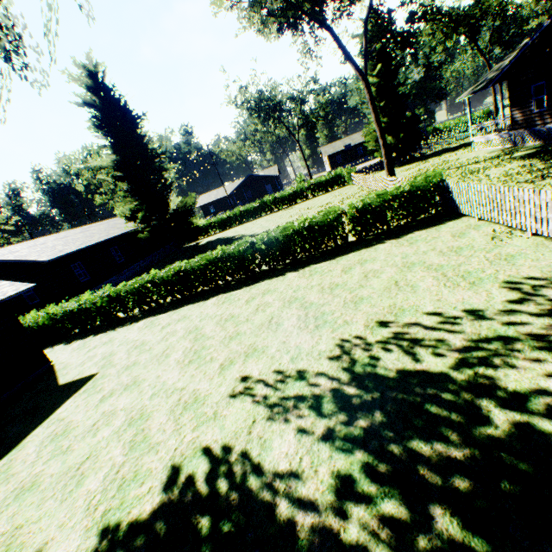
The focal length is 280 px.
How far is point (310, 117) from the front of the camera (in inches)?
2141

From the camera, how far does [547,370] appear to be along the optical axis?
419 centimetres

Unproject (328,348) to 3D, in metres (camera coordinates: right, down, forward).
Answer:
(1.24, 1.73, 6.57)

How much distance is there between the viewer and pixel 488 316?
566 centimetres

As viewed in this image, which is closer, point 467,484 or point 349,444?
point 467,484

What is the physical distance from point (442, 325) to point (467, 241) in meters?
4.66

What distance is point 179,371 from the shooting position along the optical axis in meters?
8.10

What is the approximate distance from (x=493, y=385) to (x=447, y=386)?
63cm

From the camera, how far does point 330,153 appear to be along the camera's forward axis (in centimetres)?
6375

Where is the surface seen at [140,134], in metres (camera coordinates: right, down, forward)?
(-13.83, -14.35, 28.09)

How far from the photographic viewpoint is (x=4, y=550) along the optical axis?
4.74 m

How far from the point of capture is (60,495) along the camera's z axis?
5.41 metres

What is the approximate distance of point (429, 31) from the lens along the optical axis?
4781 cm

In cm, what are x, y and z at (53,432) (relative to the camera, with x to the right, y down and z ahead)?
(-607, 428, 755)

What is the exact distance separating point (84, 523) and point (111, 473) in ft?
2.71

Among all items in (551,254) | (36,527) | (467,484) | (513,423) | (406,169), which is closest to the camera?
(467,484)

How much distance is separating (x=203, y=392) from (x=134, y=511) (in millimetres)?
2522

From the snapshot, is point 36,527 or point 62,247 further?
point 62,247

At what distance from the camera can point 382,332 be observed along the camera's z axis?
6398mm

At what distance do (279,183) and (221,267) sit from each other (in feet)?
182

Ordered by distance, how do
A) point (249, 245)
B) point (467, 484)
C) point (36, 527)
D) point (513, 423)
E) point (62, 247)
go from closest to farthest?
point (467, 484) < point (513, 423) < point (36, 527) < point (249, 245) < point (62, 247)

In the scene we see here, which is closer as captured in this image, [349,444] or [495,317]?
[349,444]

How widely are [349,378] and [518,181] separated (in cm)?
1357
